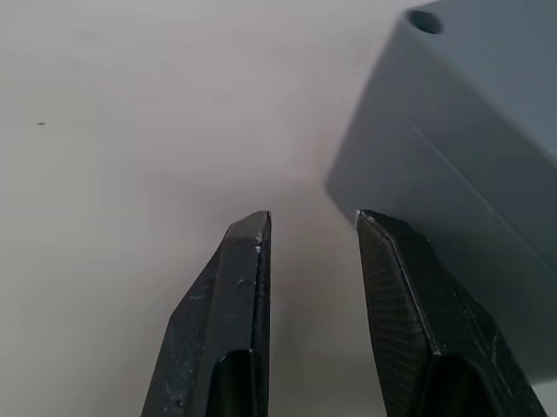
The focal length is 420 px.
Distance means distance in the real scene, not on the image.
dist point (409, 51) to point (525, 293):
4.8 centimetres.
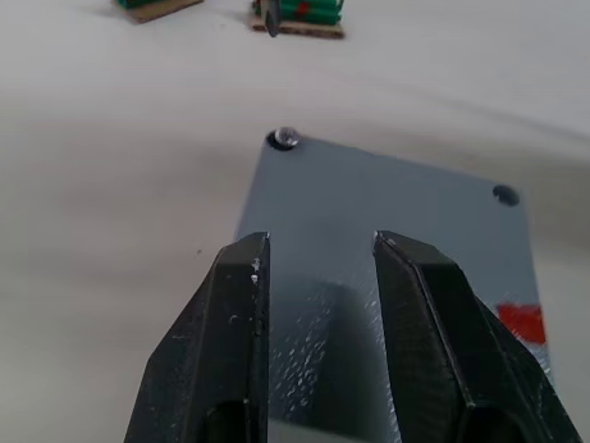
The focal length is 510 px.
dist point (318, 12) to point (161, 35):
8.3 centimetres.
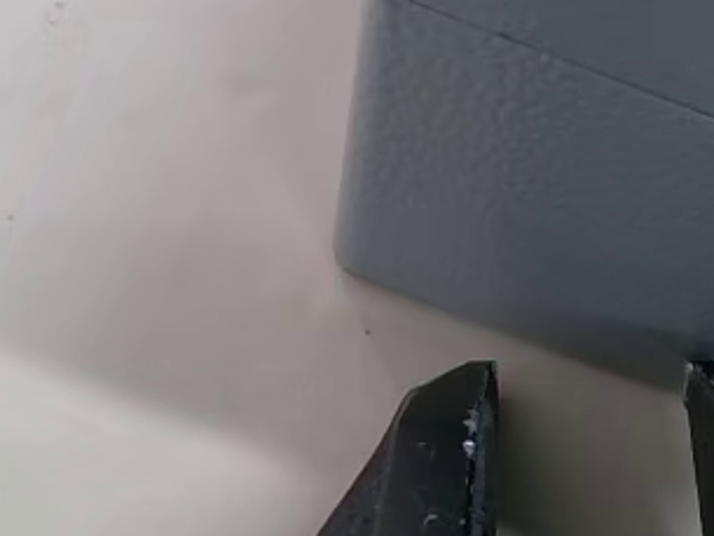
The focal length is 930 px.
dist point (335, 289) to point (424, 277):
1.2 centimetres.
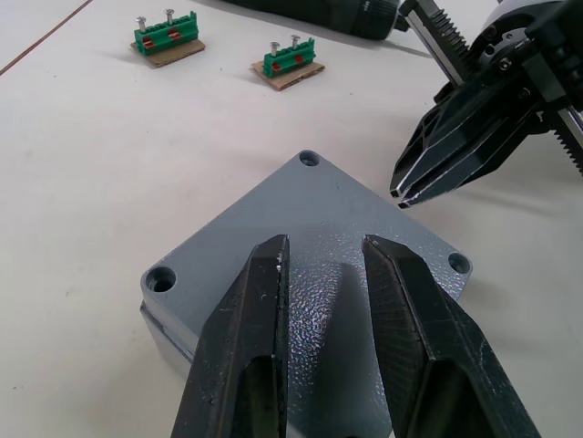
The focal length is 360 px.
dist point (563, 324) to point (275, 216):
16.6 centimetres.
